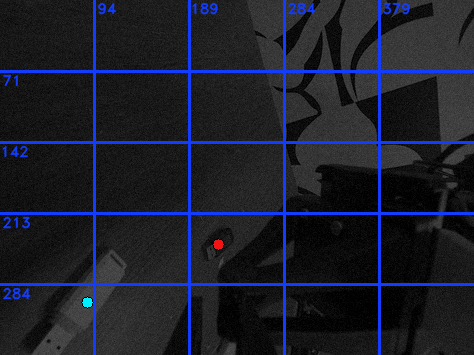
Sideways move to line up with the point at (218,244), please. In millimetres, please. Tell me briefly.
It comes to 3 mm right.
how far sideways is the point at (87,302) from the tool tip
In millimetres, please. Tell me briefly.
Something like 68 mm left.
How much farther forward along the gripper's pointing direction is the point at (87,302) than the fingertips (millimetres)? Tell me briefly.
Roughly 15 mm.
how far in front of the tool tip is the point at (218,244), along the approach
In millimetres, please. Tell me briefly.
The point at (218,244): 117 mm.
